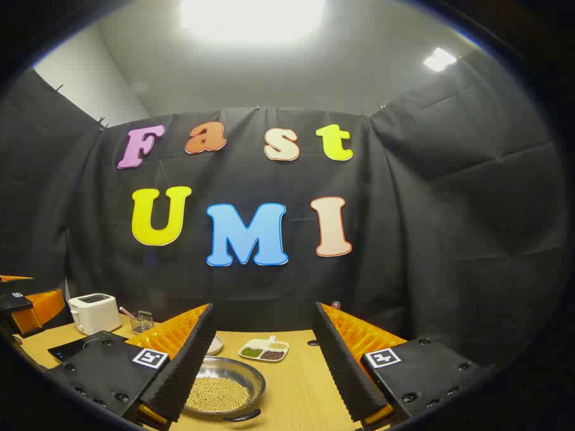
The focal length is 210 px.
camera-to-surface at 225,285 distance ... 81.5 centimetres.
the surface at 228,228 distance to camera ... 87.8 centimetres.
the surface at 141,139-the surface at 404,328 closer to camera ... The surface at 404,328.
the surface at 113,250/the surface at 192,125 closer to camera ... The surface at 113,250.
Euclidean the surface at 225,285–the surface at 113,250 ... 61.2 centimetres.
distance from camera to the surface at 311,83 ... 200.0 centimetres.
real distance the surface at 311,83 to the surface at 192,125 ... 180.8 centimetres.
